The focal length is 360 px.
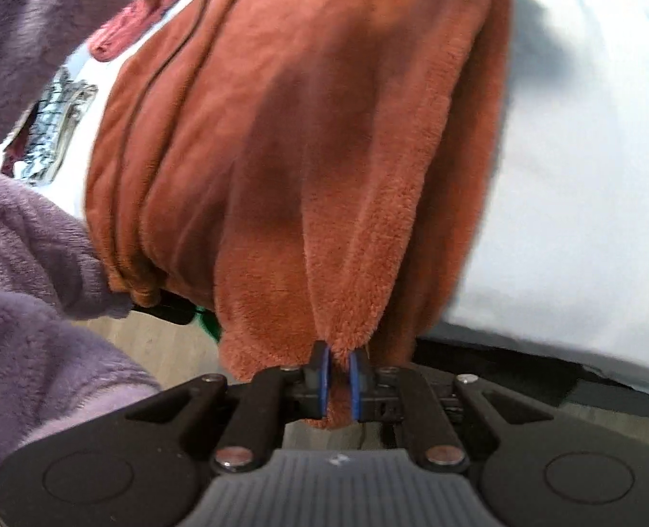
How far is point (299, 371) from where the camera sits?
0.10m

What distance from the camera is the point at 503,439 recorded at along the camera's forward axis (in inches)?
2.20

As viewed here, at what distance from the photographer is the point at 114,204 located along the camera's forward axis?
12.82 inches

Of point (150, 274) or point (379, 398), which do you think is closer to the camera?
point (379, 398)

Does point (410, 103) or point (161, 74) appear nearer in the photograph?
point (410, 103)

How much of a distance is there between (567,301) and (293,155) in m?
0.19

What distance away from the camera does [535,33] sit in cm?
21.4

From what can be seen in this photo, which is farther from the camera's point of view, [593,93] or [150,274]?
[150,274]

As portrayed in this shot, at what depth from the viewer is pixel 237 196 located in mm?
235

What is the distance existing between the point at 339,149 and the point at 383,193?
4.7 cm

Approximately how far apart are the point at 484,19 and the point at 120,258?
37.3 centimetres

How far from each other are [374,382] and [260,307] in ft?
0.40

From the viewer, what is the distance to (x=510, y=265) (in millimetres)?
190

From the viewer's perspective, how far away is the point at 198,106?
0.31 meters

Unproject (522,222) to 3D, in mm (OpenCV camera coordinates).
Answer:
(119, -25, 191)

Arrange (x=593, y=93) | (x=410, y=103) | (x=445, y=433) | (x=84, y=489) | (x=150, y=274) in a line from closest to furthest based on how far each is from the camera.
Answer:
(x=84, y=489) < (x=445, y=433) < (x=410, y=103) < (x=593, y=93) < (x=150, y=274)

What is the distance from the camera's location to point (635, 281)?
150 millimetres

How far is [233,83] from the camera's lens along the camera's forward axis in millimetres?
294

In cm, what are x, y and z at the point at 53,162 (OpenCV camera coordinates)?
(-50.5, -18.8, 50.6)

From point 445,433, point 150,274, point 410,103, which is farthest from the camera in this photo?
point 150,274

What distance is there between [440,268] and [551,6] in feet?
0.91

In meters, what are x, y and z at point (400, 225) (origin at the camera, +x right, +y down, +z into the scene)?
(0.030, -0.015, 0.141)

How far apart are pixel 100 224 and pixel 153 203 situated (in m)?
0.09
